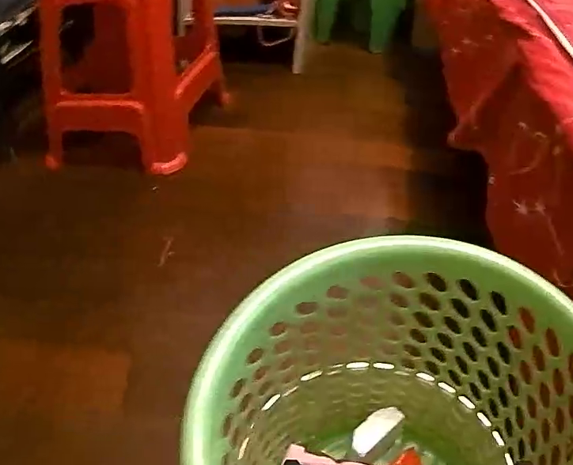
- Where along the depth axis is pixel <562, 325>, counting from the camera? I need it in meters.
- Around 0.274 m.
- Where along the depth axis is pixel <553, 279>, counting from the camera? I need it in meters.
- Around 0.419 m.
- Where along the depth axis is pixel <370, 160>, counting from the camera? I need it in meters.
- Around 1.089 m.
